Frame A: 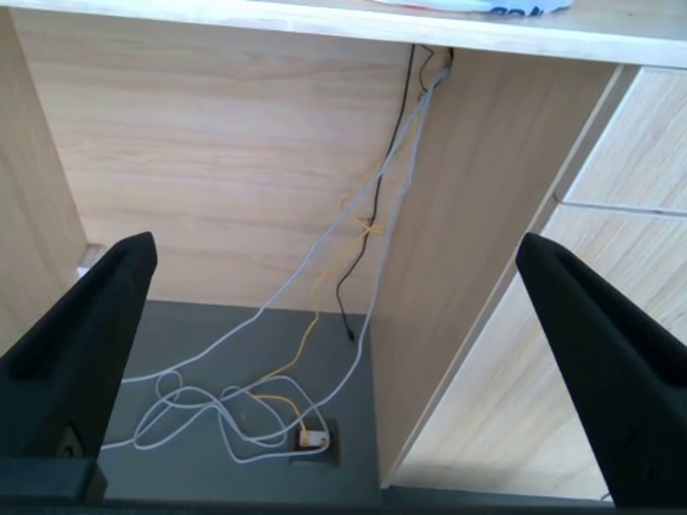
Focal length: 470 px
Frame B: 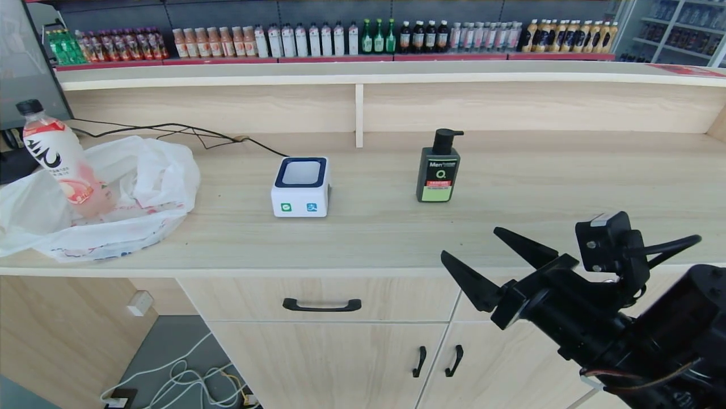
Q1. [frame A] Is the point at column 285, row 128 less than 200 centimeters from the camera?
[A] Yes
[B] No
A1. [A] Yes

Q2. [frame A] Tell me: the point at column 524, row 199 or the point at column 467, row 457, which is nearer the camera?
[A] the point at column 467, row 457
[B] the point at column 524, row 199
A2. [B] the point at column 524, row 199

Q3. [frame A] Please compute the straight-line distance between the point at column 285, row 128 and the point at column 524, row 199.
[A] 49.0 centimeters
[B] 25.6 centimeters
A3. [A] 49.0 centimeters

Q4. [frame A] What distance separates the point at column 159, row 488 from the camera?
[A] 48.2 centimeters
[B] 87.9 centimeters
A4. [B] 87.9 centimeters

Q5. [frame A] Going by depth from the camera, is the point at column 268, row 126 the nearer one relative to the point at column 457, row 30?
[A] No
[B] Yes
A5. [A] No

